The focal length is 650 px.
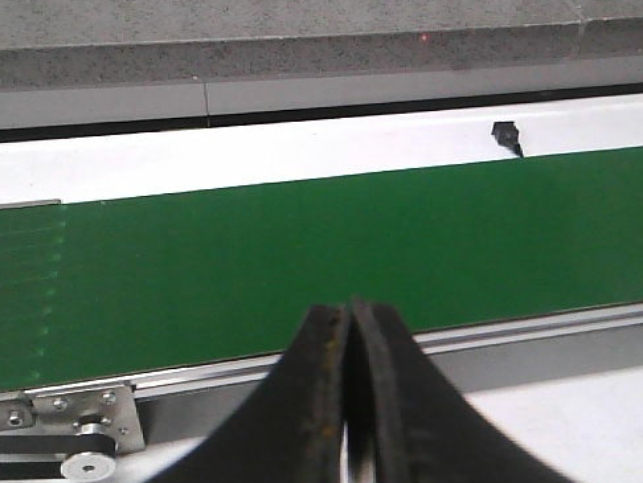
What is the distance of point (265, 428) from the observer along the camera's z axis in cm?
7.7

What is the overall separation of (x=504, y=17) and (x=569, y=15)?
6.7 centimetres

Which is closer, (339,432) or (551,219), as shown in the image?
(339,432)

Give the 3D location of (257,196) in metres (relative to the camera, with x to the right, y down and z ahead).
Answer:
(-0.046, -0.032, 0.467)

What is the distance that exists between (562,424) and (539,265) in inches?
3.96

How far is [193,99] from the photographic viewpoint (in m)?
0.628

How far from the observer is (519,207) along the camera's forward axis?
45.8 cm

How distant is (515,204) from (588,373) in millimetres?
124

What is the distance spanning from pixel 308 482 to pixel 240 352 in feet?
1.020

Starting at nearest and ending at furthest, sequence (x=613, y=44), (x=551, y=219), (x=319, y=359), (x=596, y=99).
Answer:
(x=319, y=359) → (x=551, y=219) → (x=613, y=44) → (x=596, y=99)

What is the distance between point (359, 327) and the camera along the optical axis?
11.0cm

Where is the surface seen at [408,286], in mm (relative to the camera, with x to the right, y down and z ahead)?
(54, 28, 405)

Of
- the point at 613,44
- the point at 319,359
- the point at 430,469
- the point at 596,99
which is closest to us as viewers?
the point at 430,469

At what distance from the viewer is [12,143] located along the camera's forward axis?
621mm

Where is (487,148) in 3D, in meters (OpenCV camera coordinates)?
(0.162, -0.090, 0.621)

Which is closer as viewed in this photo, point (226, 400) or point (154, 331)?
point (154, 331)

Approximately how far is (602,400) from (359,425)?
1.220 feet

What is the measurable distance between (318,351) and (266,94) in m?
0.560

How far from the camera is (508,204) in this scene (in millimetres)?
459

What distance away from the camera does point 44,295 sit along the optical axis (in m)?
0.400

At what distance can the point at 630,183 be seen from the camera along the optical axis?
18.72 inches

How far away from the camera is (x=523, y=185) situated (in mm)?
474

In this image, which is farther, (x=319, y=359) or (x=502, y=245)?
(x=502, y=245)
